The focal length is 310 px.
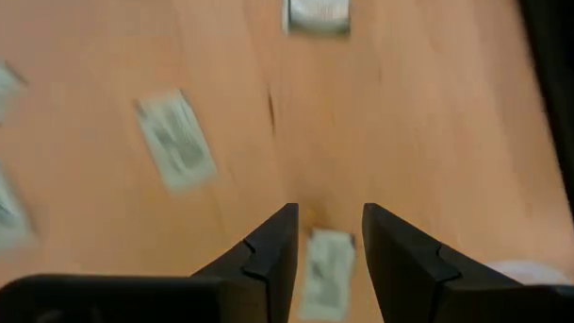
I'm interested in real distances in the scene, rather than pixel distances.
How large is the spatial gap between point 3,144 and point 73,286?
21.9 centimetres

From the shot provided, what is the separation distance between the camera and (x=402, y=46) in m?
0.240

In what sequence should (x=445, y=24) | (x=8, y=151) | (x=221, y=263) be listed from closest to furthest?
(x=221, y=263)
(x=8, y=151)
(x=445, y=24)

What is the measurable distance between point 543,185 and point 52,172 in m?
0.371

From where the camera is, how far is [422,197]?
9.15 inches

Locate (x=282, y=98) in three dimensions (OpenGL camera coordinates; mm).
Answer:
(-3, 45, -222)

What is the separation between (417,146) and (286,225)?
0.184 meters

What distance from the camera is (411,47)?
0.792 ft

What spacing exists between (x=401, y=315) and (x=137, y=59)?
21.6 cm

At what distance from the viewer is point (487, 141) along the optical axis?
24.5cm

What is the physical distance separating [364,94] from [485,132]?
0.109m

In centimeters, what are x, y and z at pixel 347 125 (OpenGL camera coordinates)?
(4.5, 2.7, -22.8)

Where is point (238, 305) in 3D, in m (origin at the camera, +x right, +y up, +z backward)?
(-0.007, -0.020, -0.041)

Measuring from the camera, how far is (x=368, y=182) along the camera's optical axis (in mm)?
226

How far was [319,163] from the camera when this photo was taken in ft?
0.728

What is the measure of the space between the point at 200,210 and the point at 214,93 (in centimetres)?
8.1

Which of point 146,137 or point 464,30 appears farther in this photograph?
point 464,30

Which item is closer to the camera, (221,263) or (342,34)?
(221,263)

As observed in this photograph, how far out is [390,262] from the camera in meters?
0.078

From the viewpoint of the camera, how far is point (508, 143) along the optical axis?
0.815 feet

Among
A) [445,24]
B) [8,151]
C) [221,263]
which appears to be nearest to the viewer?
[221,263]

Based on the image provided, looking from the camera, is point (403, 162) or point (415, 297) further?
point (403, 162)

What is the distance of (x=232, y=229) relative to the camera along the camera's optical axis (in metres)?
0.209
